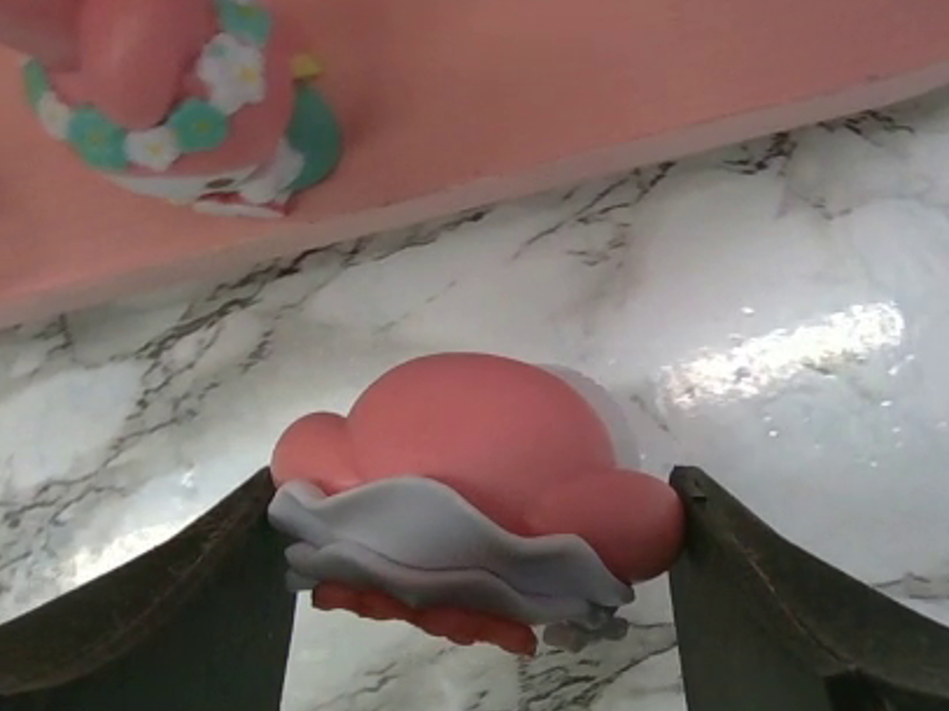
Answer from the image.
(1) Is the small pink toy near (474, 507) or is the small pink-and-white plastic figurine near (169, 75) the farther one from the camera? Answer in a sentence.
Solution: I'd go with the small pink-and-white plastic figurine.
(2) how far apart the small pink-and-white plastic figurine near (169, 75) and the small pink toy near (474, 507)
In centimetres, please. Answer in a sentence.
Solution: I get 8.2 centimeters.
(3) Would the small pink toy near (474, 507) go between two walls 7.8 centimeters apart?
Solution: yes
(4) Give an estimate of the overall length of the small pink toy near (474, 507). In centimetres, please. Tell me briefly.
Solution: Around 5.9 centimeters long.
